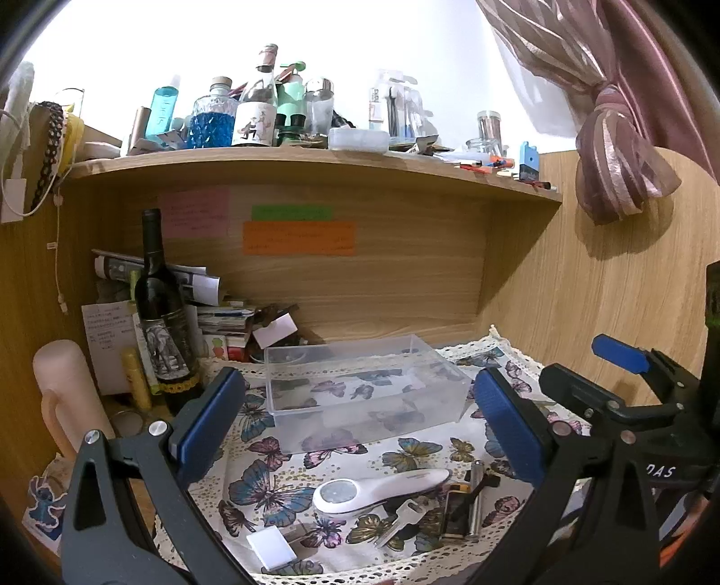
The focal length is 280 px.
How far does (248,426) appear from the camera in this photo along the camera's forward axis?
12.48 inches

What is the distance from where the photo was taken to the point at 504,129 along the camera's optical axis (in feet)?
1.726

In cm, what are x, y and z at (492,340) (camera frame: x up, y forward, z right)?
(-11.2, 56.2, 29.6)

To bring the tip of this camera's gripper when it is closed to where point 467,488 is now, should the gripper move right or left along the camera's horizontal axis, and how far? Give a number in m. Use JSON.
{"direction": "right", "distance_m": 0.116}

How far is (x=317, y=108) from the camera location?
34.3 centimetres

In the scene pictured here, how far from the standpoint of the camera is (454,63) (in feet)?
1.588

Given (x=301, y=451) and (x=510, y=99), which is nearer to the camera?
(x=301, y=451)

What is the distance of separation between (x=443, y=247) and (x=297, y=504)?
53.7 centimetres

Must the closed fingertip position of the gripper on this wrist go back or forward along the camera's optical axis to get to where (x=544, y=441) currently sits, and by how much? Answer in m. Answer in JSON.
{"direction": "back", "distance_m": 0.072}

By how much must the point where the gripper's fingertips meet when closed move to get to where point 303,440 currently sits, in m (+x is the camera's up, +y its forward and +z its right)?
(-0.138, 0.150, -0.066)

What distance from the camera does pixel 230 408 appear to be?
0.087 meters

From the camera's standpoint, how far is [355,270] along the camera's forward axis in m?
0.536

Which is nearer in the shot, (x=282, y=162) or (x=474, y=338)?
(x=282, y=162)

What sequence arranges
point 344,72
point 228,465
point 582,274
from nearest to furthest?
1. point 228,465
2. point 582,274
3. point 344,72

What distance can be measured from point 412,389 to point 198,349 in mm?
353

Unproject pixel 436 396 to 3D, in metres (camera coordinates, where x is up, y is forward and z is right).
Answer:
(-0.134, 0.325, 0.097)

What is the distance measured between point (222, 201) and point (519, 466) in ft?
1.710

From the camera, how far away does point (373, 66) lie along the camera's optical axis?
1.478 feet

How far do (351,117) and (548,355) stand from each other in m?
0.597

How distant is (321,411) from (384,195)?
40.3 cm

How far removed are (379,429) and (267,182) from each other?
0.407m

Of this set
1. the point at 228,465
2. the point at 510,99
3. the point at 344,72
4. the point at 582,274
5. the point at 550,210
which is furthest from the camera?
the point at 510,99

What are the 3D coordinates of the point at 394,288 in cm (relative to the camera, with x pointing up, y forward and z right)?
(0.4, 57.0, 7.1)

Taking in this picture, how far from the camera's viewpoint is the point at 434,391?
1.054 feet

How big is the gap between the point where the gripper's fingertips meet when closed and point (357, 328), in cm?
44.0

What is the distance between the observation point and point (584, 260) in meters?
0.342

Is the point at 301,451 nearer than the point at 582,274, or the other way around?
the point at 301,451
